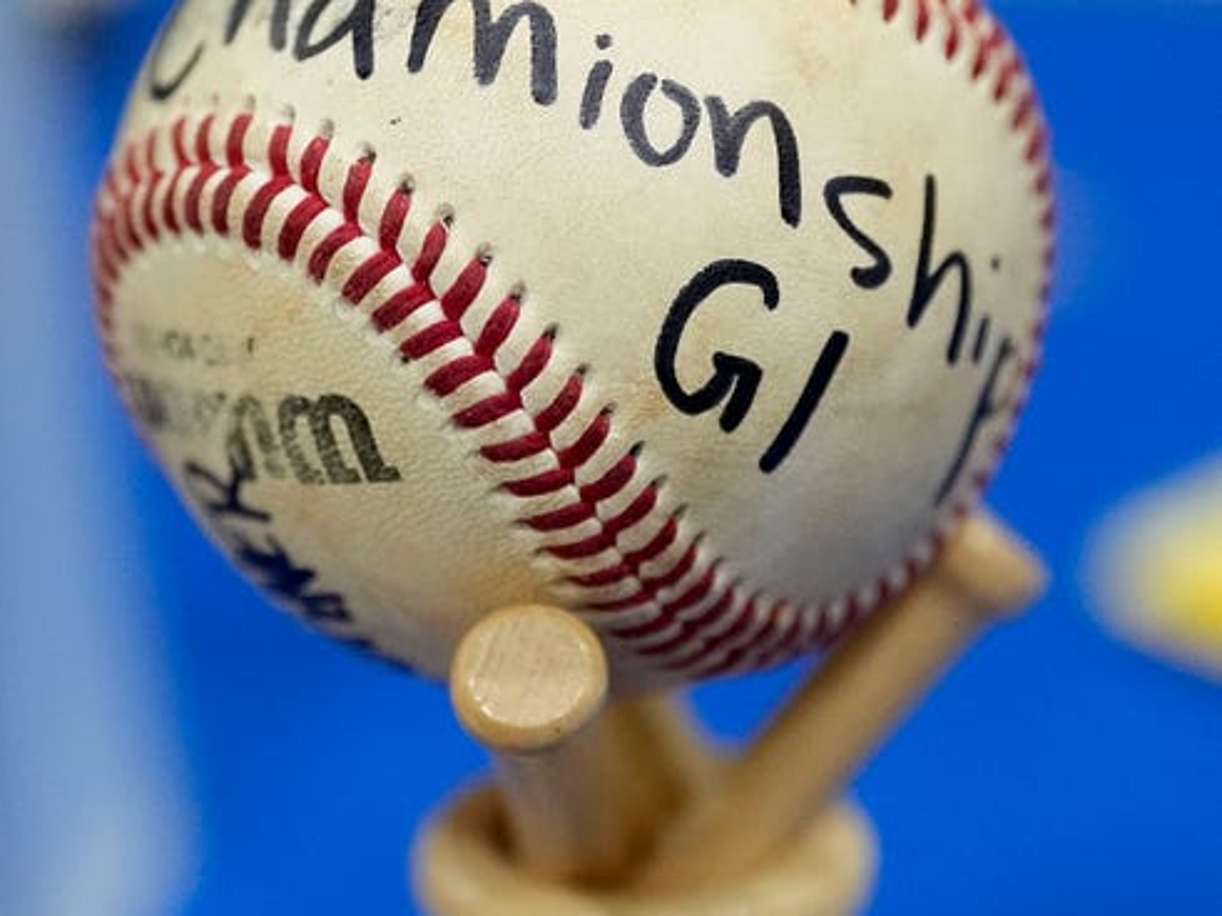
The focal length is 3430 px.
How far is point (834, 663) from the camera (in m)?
0.289
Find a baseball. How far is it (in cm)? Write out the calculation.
Location: (573, 230)
Endpoints: (103, 185), (1044, 282)
Size in pixels = √((1044 − 103)² + (282 − 185)²) = 946 px
Physical size ≈ 7.2 cm
Distance from the camera = focal length × physical size / size in pixels = 3430 × 7.2 / 946 = 26.1 cm
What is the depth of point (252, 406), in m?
0.262
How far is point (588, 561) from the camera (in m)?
0.259
